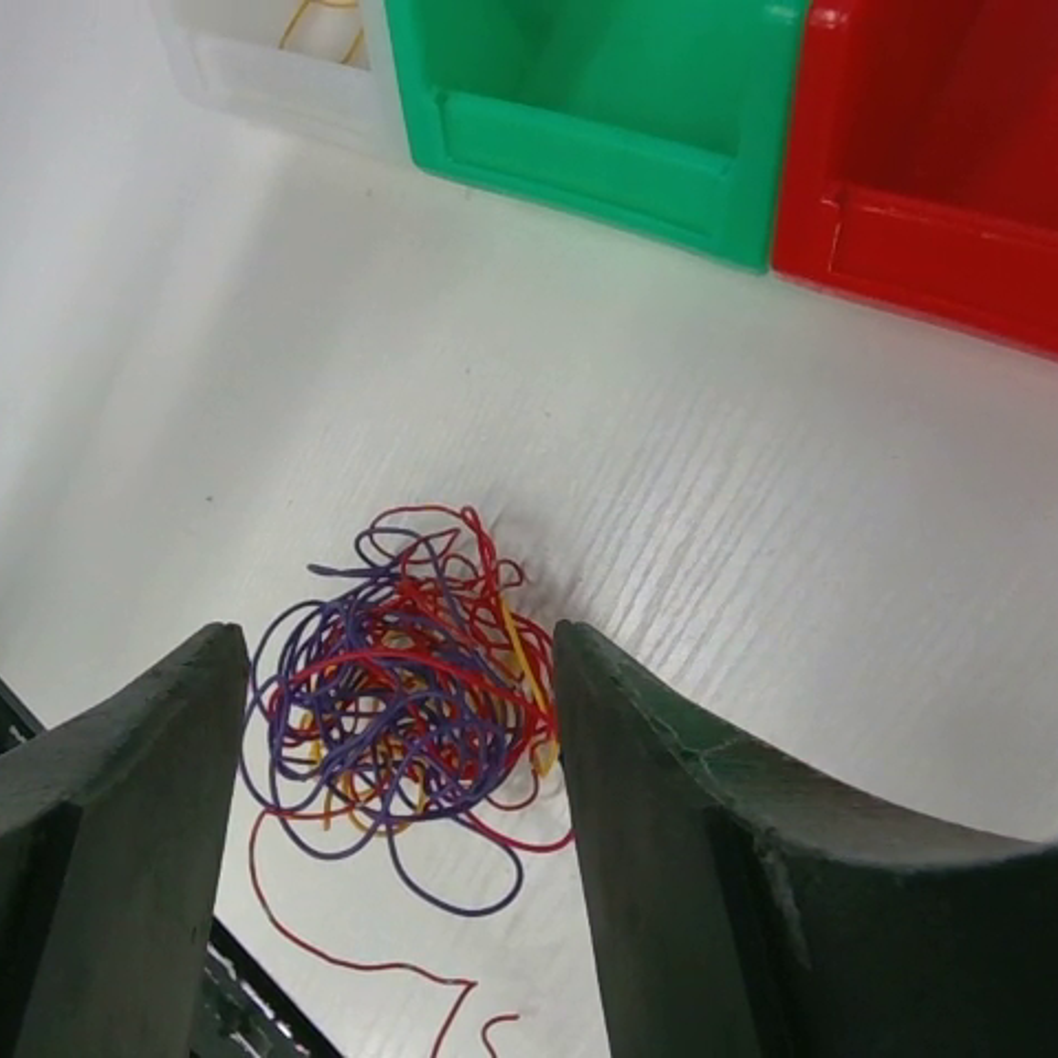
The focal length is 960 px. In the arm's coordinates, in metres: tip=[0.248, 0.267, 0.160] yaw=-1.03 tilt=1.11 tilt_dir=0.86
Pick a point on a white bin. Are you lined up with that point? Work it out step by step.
White bin: at (281, 60)
Where the gripper would land if it went straight down: (682, 646)
Error right in the picture: about -0.114 m
Error up in the picture: about 0.199 m
Picture right, in the arm's axes = (cos(yaw), sin(yaw)) = (cos(-1.03), sin(-1.03)) = (0.515, -0.857)
Picture up, in the arm's axes = (-sin(yaw), cos(yaw)) = (0.857, 0.515)
Move = error right * picture right + error up * picture up = -0.114 * (0.515, -0.857) + 0.199 * (0.857, 0.515) = (0.112, 0.200) m
New position = tip + move = (0.248, 0.267) + (0.112, 0.200) = (0.360, 0.467) m
Distance to move = sqrt(0.112^2 + 0.200^2) = 0.229 m
Lined up (within 0.02 m)? 0.229 >= 0.02, so no
